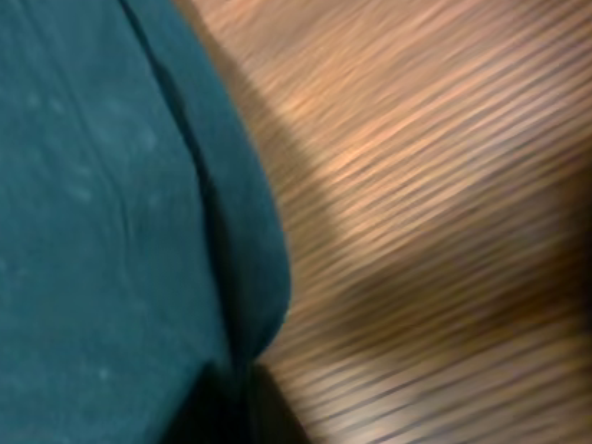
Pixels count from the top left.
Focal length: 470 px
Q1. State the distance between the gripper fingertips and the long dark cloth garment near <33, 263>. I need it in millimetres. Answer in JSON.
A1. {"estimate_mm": 56}

